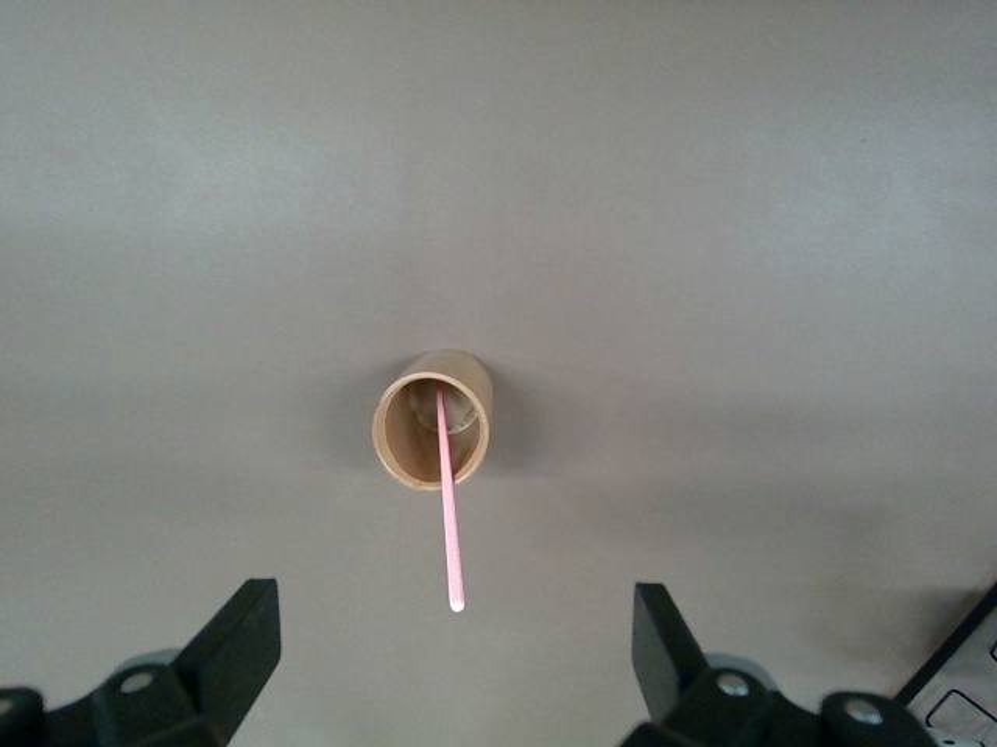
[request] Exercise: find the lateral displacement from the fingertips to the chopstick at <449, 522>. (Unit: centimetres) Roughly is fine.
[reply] 2 left
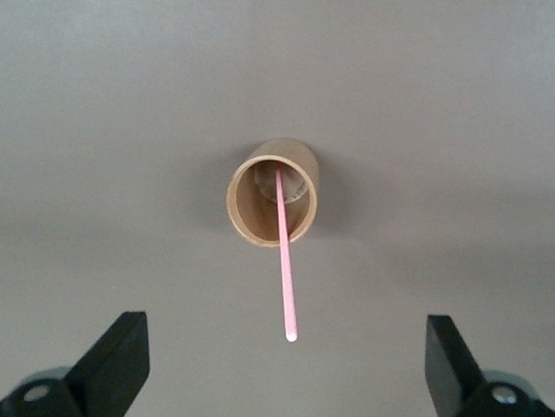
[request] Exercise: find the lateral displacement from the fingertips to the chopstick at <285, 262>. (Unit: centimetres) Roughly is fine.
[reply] 2 left
